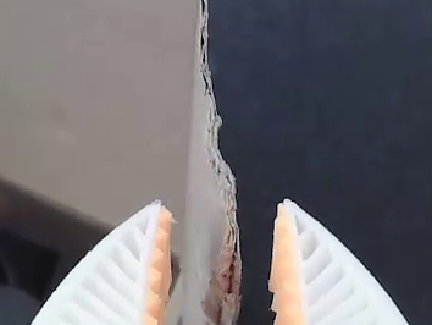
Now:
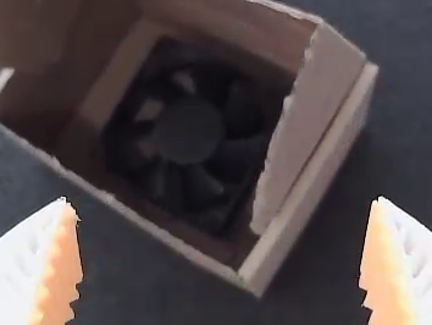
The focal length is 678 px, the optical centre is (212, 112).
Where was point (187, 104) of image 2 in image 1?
[1, 296]
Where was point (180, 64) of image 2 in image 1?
out of view
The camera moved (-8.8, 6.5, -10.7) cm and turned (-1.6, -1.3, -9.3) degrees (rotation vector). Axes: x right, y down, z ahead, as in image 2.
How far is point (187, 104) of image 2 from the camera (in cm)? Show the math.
In image 1: (1, 296)
Lens distortion: too large to triangulate
Estimated depth ≈ 39.9 cm
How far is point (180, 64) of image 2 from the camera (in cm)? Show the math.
In image 1: out of view, so can't triangulate
Estimated depth ≈ 40.9 cm
